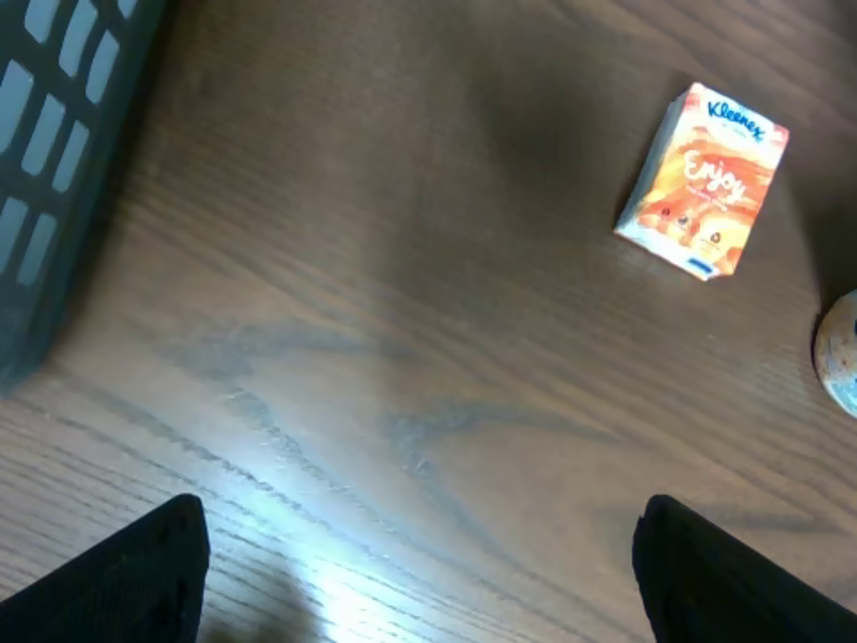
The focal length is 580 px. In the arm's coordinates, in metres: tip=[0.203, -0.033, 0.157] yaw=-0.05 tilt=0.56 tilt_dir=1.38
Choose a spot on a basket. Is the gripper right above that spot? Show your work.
Basket: pixel (4, 268)
Where the gripper would land: (383, 433)
Gap right in the picture ≈ -0.128 m
Gap up in the picture ≈ 0.059 m
Picture right, in the arm's axes = (cos(yaw), sin(yaw)) = (cos(-0.05), sin(-0.05)) = (0.999, -0.050)
Picture up, in the arm's axes = (-sin(yaw), cos(yaw)) = (0.050, 0.999)
Move = gap right * picture right + gap up * picture up = -0.128 * (0.999, -0.050) + 0.059 * (0.050, 0.999) = (-0.125, 0.065) m
Target = tip + move = (0.203, -0.033) + (-0.125, 0.065) = (0.078, 0.032) m
Distance to move = sqrt((-0.125)^2 + 0.065^2) = 0.141 m
Lined up (within 0.02 m)? 0.141 >= 0.02, so no
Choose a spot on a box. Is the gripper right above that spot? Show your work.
Box: pixel (706, 183)
Where the gripper would land: (383, 433)
Gap right in the picture ≈ 0.137 m
Gap up in the picture ≈ 0.110 m
Picture right, in the arm's axes = (cos(yaw), sin(yaw)) = (cos(-0.05), sin(-0.05)) = (0.999, -0.050)
Picture up, in the arm's axes = (-sin(yaw), cos(yaw)) = (0.050, 0.999)
Move = gap right * picture right + gap up * picture up = 0.137 * (0.999, -0.050) + 0.110 * (0.050, 0.999) = (0.142, 0.103) m
Target = tip + move = (0.203, -0.033) + (0.142, 0.103) = (0.345, 0.070) m
Distance to move = sqrt(0.142^2 + 0.103^2) = 0.175 m
Lined up (within 0.02 m)? 0.175 >= 0.02, so no
